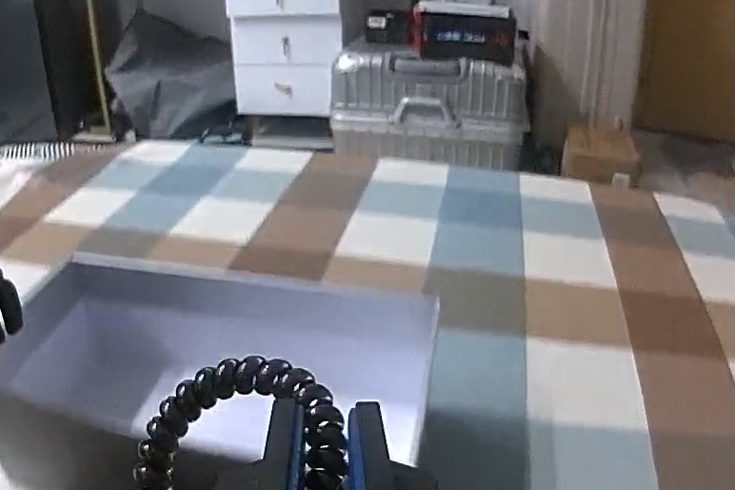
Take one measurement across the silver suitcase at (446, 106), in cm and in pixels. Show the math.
Physical size: about 47.4 cm
Endpoints: (332, 95), (526, 115)
Apparent size = sqrt((526 - 332)^2 + (115 - 95)^2) = 195 px
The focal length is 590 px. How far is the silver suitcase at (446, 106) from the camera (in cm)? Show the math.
Depth = focal length * physical size / apparent size = 590 * 47.4 / 195 = 143.4 cm
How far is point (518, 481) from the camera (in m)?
0.232
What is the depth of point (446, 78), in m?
1.294
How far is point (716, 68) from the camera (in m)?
1.672
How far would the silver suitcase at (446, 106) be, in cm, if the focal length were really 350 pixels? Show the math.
Depth = focal length * physical size / apparent size = 350 * 47.4 / 195 = 85.1 cm
